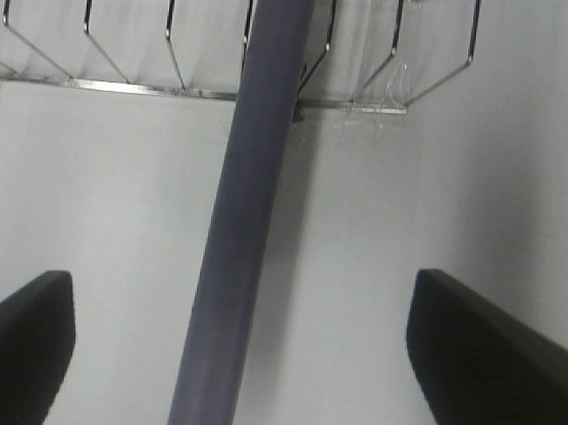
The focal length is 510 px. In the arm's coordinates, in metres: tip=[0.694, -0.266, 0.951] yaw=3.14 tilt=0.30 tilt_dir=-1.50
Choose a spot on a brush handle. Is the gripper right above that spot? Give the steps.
Brush handle: pixel (252, 192)
Going straight down, the gripper lands at: (241, 224)
Gap right in the picture ≈ 0.005 m
Gap up in the picture ≈ 0.015 m
Picture right, in the arm's axes = (cos(yaw), sin(yaw)) = (cos(3.14), sin(3.14)) = (-1.000, 0.002)
Picture up, in the arm's axes = (-sin(yaw), cos(yaw)) = (-0.002, -1.000)
Move = gap right × picture right + gap up × picture up = 0.005 × (-1.000, 0.002) + 0.015 × (-0.002, -1.000) = (-0.005, -0.015) m
Target = tip + move = (0.694, -0.266) + (-0.005, -0.015) = (0.689, -0.281) m
Length of the move = √((-0.005)² + (-0.015)²) = 0.016 m
Lined up (within 0.02 m)? 0.016 < 0.02, so yes
